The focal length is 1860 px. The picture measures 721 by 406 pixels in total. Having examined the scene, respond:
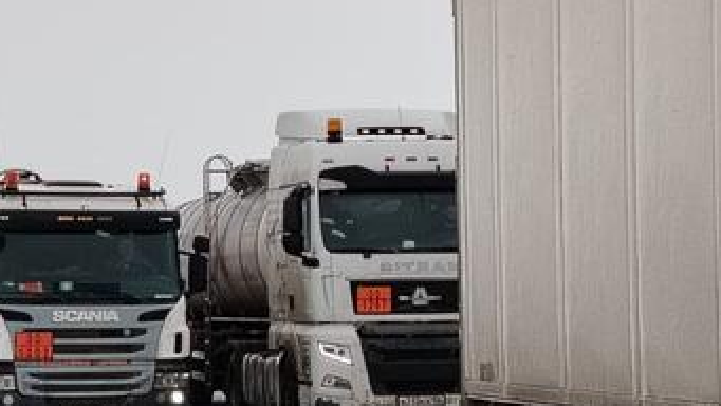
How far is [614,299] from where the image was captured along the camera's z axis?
9.01 meters

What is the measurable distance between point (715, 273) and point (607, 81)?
1470mm

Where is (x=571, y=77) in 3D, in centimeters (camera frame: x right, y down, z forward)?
(108, -64, 963)

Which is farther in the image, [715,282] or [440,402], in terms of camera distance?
[440,402]

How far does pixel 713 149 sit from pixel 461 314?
3.47m

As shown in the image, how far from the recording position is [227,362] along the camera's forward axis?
85.7 feet

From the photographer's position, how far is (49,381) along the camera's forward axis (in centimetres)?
2111

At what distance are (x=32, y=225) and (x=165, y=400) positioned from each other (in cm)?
256

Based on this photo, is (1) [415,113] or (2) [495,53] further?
(1) [415,113]

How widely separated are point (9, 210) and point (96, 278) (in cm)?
129

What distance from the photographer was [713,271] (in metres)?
8.07

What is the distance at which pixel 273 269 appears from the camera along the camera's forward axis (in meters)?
22.8

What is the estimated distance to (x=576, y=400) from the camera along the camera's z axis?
951 cm

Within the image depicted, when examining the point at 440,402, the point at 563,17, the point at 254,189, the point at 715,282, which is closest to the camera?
the point at 715,282

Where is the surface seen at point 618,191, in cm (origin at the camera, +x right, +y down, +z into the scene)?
(124, -5, 901)

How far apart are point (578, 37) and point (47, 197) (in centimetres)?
1326

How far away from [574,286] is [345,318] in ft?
37.9

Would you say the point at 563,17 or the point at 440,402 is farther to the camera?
the point at 440,402

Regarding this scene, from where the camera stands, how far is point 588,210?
9364mm

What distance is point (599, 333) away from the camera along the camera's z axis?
9206mm

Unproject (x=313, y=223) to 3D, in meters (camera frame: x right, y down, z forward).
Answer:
(-0.53, 0.23, 21.02)

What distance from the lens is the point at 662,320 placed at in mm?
8499

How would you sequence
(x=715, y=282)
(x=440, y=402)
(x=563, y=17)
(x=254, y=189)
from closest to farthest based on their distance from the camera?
(x=715, y=282) < (x=563, y=17) < (x=440, y=402) < (x=254, y=189)
